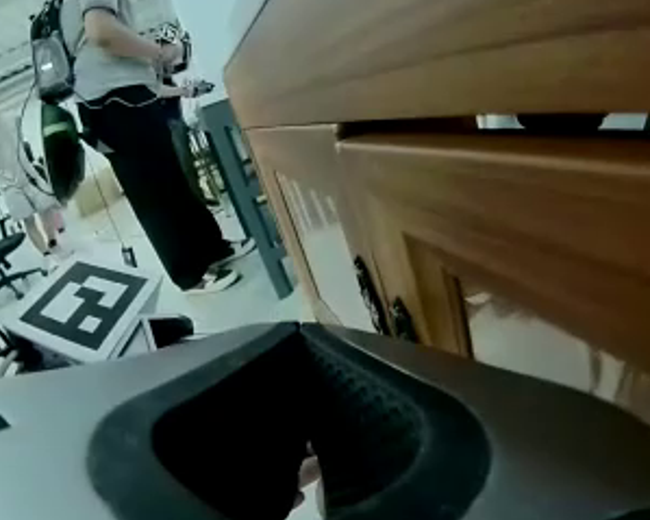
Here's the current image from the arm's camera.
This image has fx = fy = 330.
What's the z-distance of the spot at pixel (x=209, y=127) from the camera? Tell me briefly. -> Close to 92.5 cm.
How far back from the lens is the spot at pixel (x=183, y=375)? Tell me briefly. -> Estimated at 7.8 cm.
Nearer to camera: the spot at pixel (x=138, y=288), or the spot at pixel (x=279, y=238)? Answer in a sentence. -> The spot at pixel (x=138, y=288) is closer.
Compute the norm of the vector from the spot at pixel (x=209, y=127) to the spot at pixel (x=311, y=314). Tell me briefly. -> approx 70.1 cm
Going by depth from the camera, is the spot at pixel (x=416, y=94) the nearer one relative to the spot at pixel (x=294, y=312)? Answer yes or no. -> yes
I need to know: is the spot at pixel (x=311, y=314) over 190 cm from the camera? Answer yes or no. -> no
